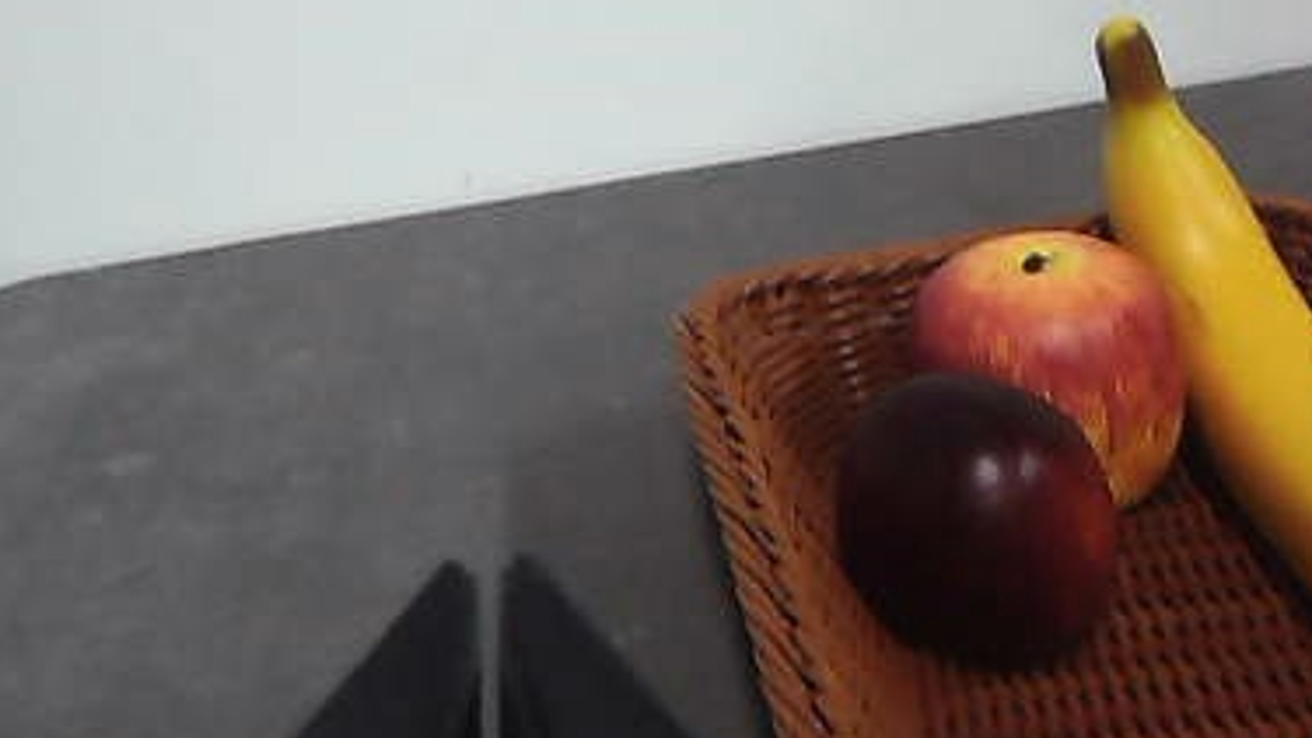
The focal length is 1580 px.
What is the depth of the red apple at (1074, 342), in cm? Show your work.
True size ≈ 7.0 cm
Opposite edges: (951, 252), (1180, 420)
Apparent size = √((1180 - 951)² + (420 - 252)²) = 284 px
Distance = focal length · true size / apparent size = 1580 · 7.0 / 284 = 38.9 cm
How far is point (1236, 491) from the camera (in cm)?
39.6
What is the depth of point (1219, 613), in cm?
38.2
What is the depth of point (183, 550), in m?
0.508
